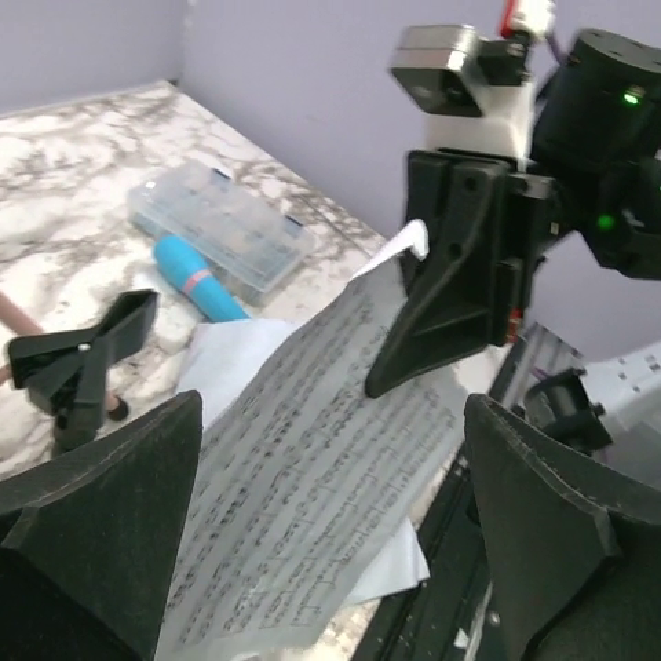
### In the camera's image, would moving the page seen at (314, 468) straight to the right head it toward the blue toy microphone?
No.

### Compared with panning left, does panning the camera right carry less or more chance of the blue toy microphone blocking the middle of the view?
Less.

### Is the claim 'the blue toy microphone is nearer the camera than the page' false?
Yes.

